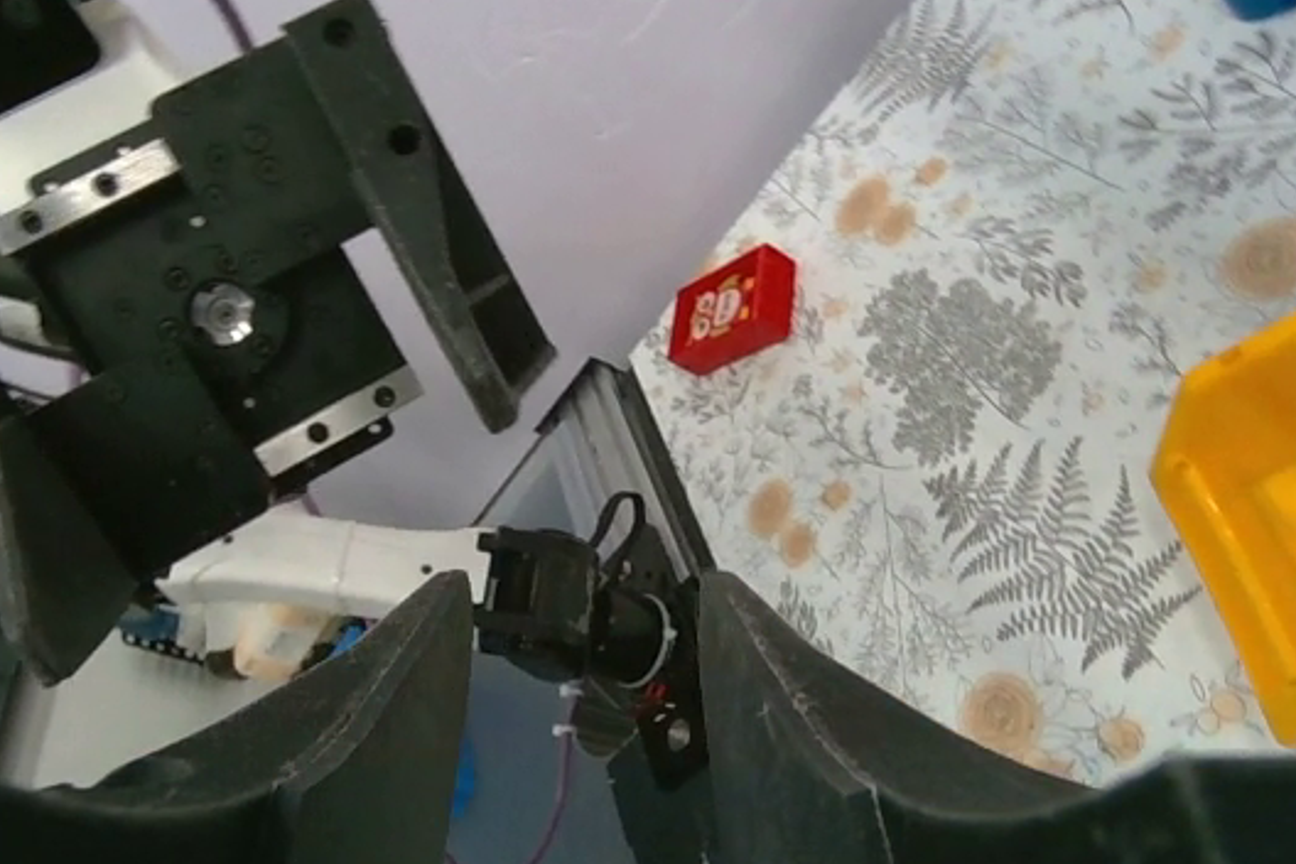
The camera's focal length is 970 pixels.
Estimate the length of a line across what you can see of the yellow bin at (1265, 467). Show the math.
Actual size ≈ 13.3 cm
Edge pixels: (1264, 332), (1264, 713)
Size in pixels = 713 − 332 = 381 px
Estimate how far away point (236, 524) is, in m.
0.246
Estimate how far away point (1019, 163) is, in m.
0.560
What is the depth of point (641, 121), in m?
0.756
